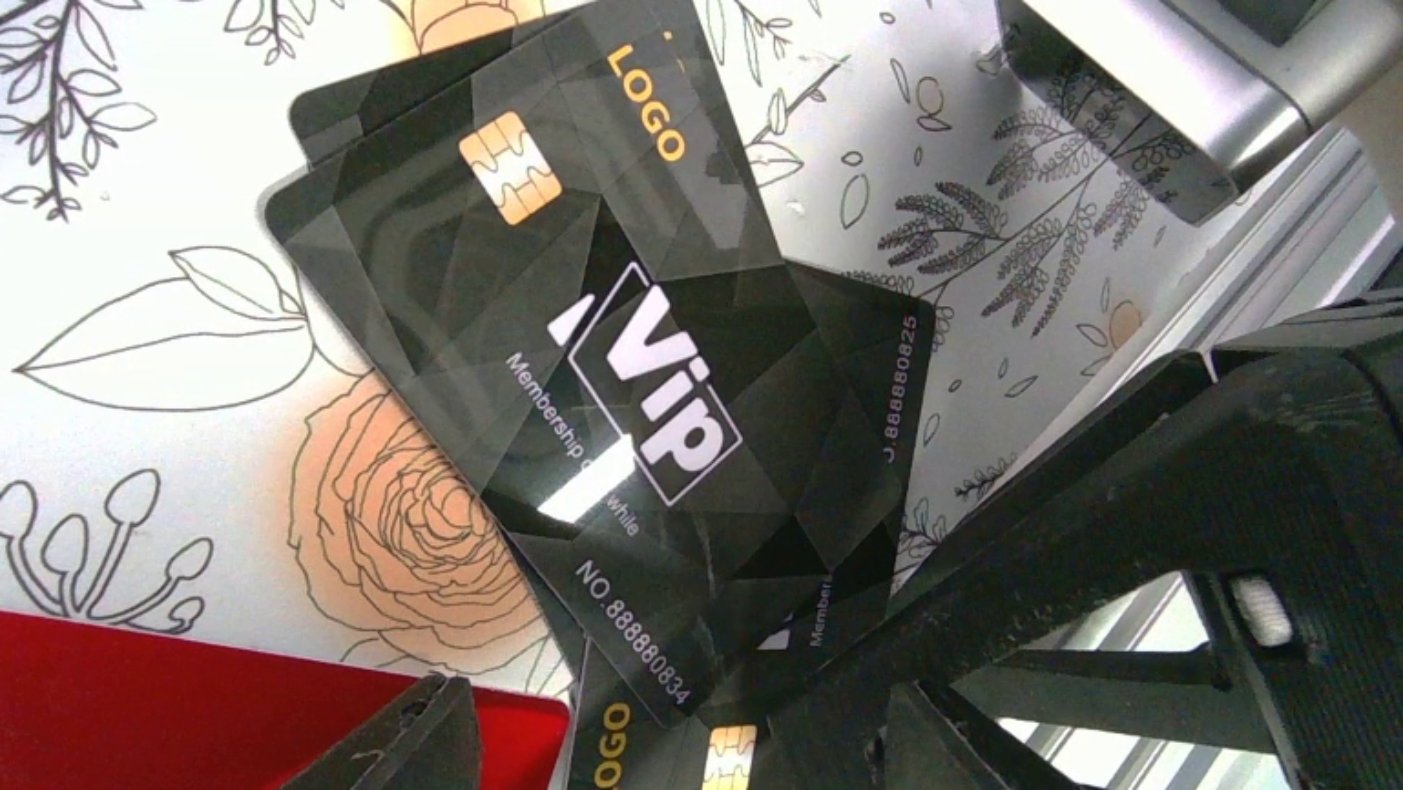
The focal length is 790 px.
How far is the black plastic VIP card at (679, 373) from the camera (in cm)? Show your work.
True size: about 8.7 cm
Edges: (449, 86), (834, 567)
Apparent size = sqrt((834 - 449)^2 + (567 - 86)^2) = 616 px
Depth = focal length * true size / apparent size = 790 * 8.7 / 616 = 11.2 cm
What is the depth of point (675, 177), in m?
0.106
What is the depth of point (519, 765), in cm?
10.3
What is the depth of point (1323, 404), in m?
0.068
